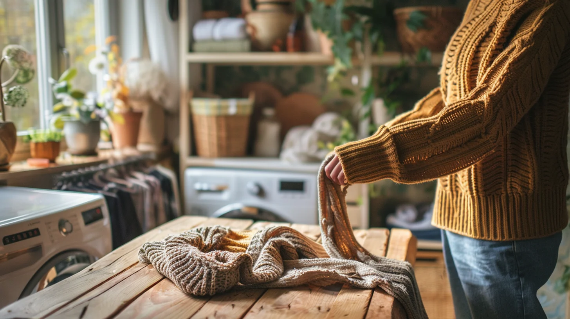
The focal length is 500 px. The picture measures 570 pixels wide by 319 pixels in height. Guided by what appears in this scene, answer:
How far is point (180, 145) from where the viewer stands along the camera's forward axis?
278 cm

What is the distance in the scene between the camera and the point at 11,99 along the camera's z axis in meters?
1.71

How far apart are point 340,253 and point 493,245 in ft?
1.13

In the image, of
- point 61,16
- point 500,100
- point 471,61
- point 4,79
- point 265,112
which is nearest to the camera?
point 500,100

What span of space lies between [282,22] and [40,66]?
1.23 metres

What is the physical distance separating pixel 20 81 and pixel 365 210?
1.66 metres

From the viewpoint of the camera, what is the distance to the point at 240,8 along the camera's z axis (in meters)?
3.05

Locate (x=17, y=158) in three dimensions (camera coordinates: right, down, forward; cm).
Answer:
(-112, 0, 208)

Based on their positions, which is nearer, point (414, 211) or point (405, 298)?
point (405, 298)

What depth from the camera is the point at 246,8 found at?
287 cm

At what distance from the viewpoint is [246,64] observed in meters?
3.02

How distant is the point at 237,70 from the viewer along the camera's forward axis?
313 cm

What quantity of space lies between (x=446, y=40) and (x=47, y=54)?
1894 millimetres

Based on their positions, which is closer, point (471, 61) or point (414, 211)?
point (471, 61)

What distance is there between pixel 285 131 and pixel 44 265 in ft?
6.08

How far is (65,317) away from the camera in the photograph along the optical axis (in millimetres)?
863

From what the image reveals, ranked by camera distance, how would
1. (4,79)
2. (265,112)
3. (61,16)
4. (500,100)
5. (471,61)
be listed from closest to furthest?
(500,100) → (471,61) → (4,79) → (61,16) → (265,112)

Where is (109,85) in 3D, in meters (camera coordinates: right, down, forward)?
(-0.88, -0.37, 2.49)

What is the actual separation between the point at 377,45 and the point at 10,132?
1.71 m

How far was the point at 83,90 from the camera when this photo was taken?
2.61 metres

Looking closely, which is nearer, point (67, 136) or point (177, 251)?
point (177, 251)

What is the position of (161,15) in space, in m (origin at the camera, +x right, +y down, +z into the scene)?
(-0.69, -0.80, 2.76)

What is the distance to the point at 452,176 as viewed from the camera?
1.20 meters
